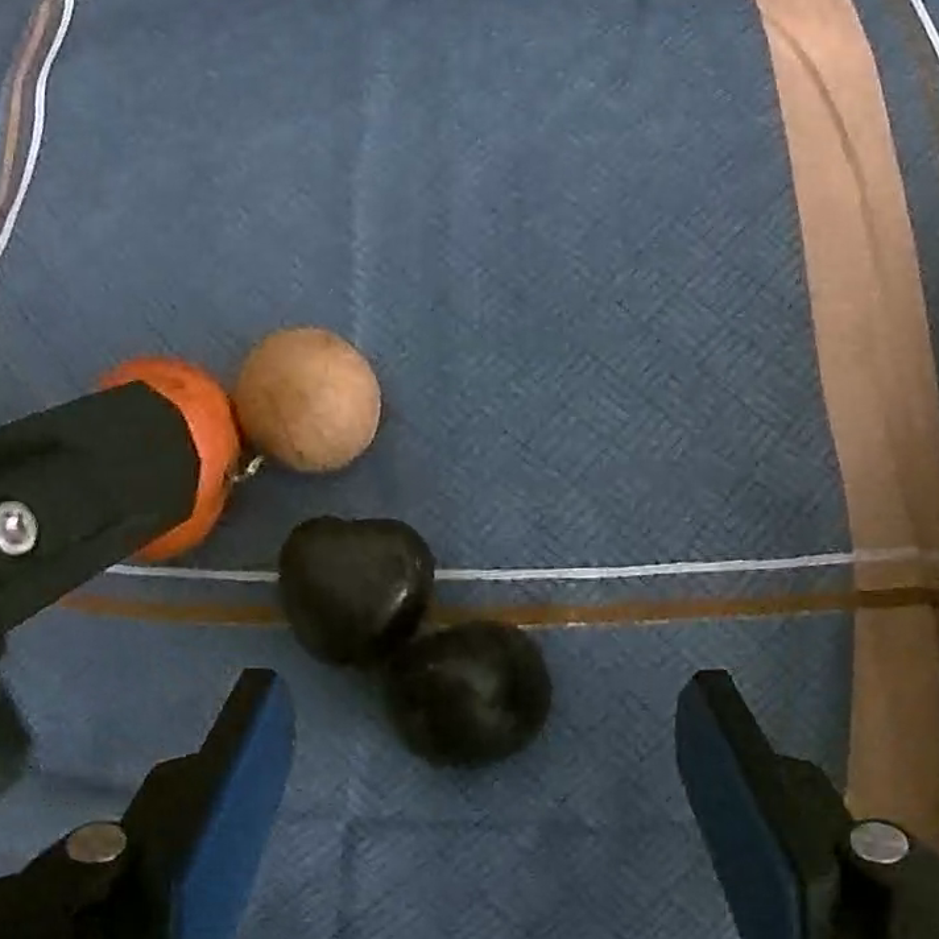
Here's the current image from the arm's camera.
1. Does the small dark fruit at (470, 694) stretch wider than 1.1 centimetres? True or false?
true
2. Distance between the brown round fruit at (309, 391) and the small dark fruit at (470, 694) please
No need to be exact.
roughly 6 centimetres
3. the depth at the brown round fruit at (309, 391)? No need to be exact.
Around 13 centimetres.
